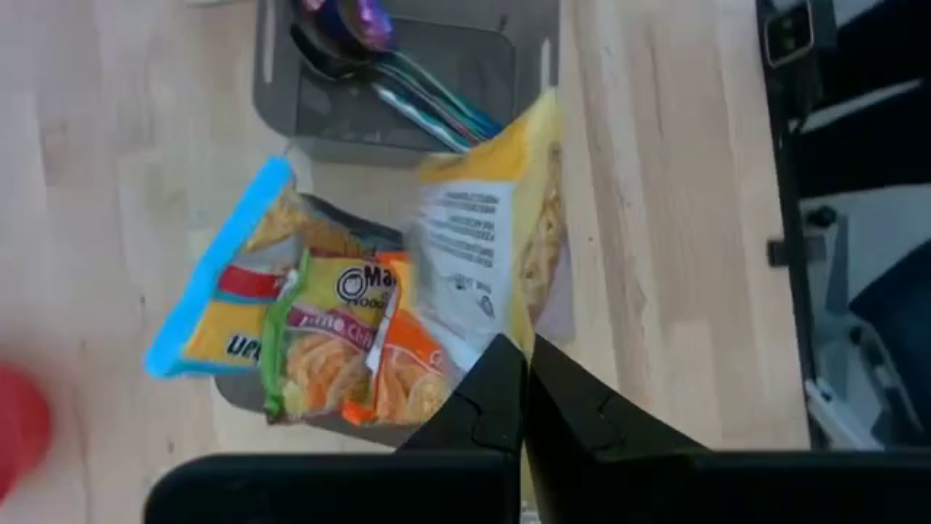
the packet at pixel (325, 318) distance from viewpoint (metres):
0.271
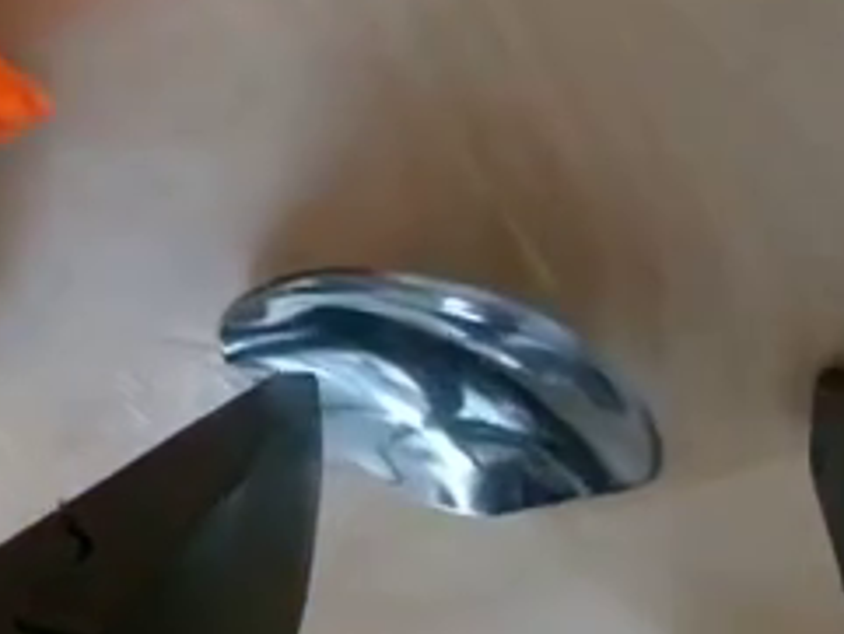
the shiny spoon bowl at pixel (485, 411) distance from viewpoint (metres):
0.112
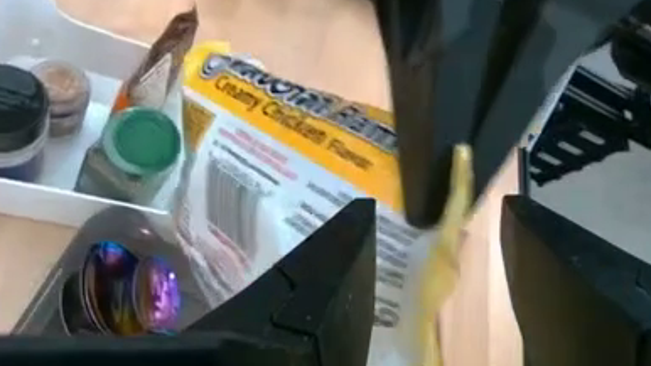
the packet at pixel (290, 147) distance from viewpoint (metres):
0.149
